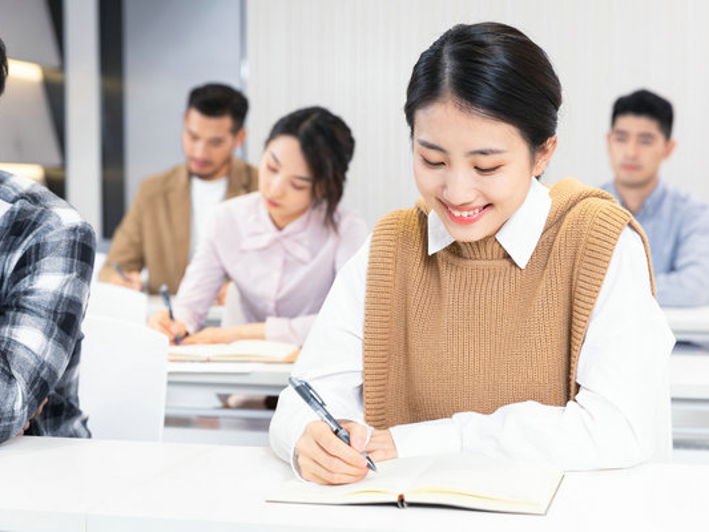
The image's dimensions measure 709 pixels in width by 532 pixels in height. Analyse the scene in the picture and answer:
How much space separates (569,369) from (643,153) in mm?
2621

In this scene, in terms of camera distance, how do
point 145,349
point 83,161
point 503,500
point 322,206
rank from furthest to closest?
point 83,161
point 322,206
point 145,349
point 503,500

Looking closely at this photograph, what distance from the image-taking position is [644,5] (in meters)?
5.86

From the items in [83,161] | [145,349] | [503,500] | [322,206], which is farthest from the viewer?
[83,161]

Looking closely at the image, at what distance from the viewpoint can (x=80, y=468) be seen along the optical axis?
4.36 ft

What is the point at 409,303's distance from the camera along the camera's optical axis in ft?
5.21

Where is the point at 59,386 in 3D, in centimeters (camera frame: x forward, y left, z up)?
(164, 48, -20)

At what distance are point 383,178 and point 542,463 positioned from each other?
4875 mm

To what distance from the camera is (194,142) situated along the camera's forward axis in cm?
389

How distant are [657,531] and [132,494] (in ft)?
2.00

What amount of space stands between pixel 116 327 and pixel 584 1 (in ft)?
15.4

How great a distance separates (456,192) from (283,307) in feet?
5.61

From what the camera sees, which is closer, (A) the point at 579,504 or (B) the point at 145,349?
(A) the point at 579,504

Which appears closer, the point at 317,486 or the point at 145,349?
the point at 317,486

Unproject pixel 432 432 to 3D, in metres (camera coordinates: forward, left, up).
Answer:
(1.40, -0.11, -0.23)

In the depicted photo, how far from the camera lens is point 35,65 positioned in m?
5.81

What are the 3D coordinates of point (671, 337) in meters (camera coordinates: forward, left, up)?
(1.44, -0.46, -0.10)

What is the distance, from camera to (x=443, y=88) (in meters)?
1.40

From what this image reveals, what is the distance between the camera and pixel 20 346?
4.79ft

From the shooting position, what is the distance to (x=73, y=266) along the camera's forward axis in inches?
60.7

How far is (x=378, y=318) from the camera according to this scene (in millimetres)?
1542

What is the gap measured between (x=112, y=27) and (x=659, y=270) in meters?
3.78

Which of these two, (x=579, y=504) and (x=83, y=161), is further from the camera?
(x=83, y=161)
